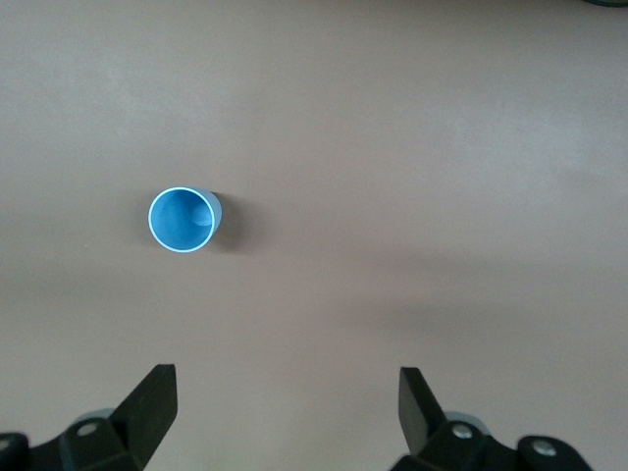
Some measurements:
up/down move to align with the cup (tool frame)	Up: 4 centimeters
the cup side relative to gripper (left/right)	Left
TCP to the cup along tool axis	37 centimeters
